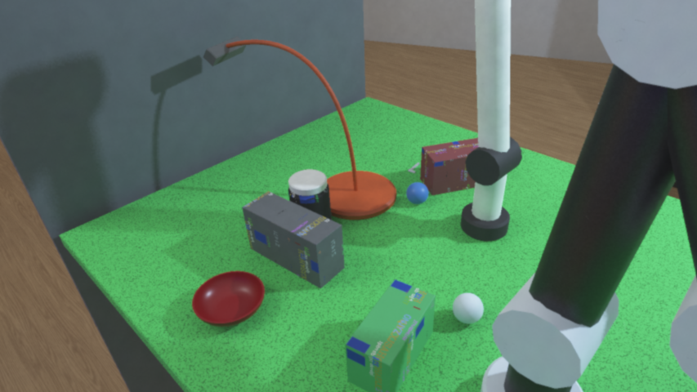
Q: Estimate depth: point (60, 123).
A: 0.846 m
Q: the depth at the box at (295, 238)?
A: 0.724 m
Q: Tell me the distance from the viewpoint to the bowl at (228, 298).
A: 0.734 m
Q: Is distance camera to the ball at (417, 193) smaller than 0.6 m? Reply YES or NO.
A: NO
Q: the depth at point (645, 41)?
A: 0.276 m
Q: Depth-wise, which is further back, point (212, 87) or point (282, 260)?
A: Point (212, 87)
